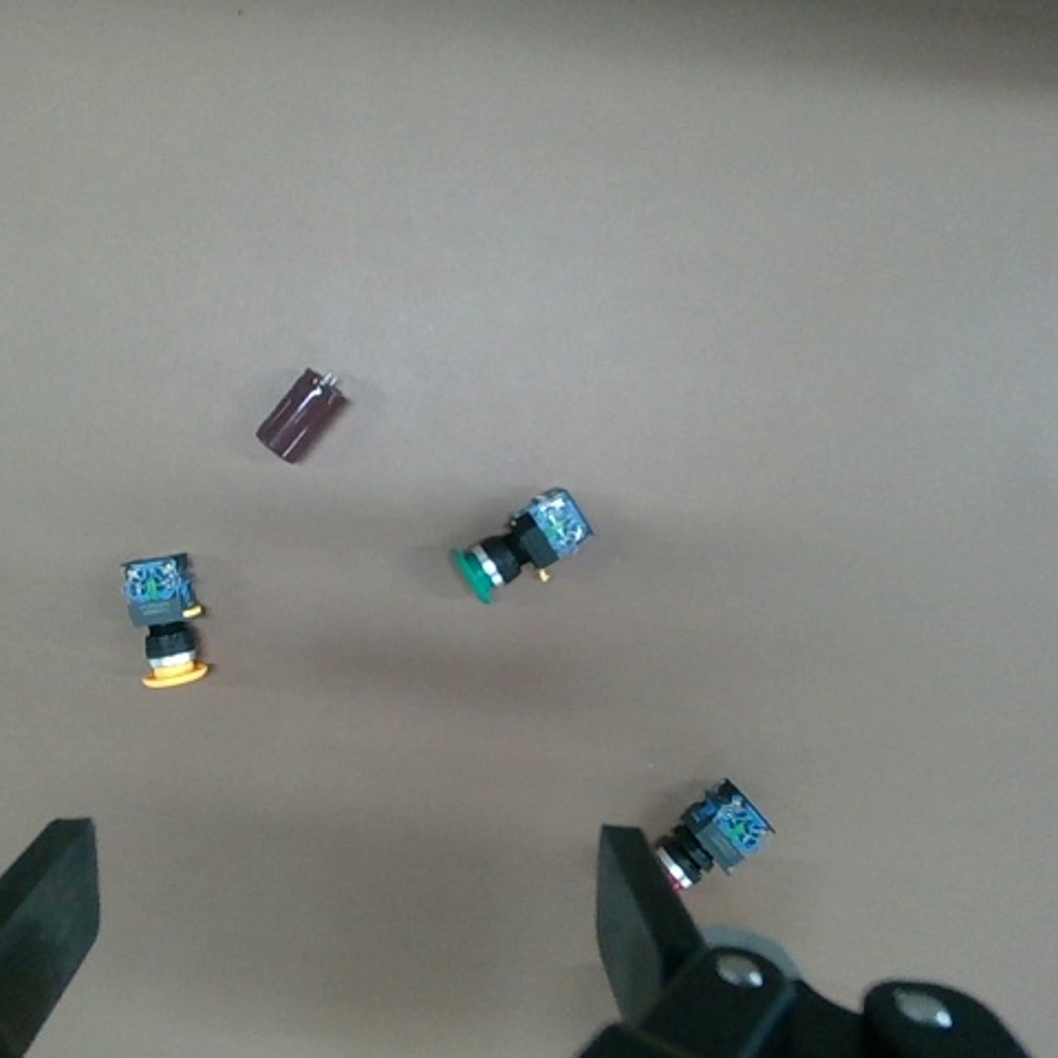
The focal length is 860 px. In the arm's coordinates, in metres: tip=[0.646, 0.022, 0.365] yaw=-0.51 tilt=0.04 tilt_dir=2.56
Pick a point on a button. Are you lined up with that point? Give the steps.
Button: at (164, 629)
Where the gripper would land: (411, 561)
Gap right in the image ~ -0.150 m
Gap up in the image ~ -0.038 m
Image right, in the arm's axes = (cos(yaw), sin(yaw)) = (cos(-0.51), sin(-0.51)) = (0.873, -0.488)
Image up, in the arm's axes = (-sin(yaw), cos(yaw)) = (0.488, 0.873)
Move = gap right * image right + gap up * image up = -0.150 * (0.873, -0.488) + (-0.038) * (0.488, 0.873) = (-0.149, 0.040) m
Goal = tip + move = (0.646, 0.022) + (-0.149, 0.040) = (0.497, 0.062) m
Length of the move = sqrt((-0.149)**2 + 0.040**2) = 0.154 m
Lined up (within 0.02 m)? 0.154 >= 0.02, so no
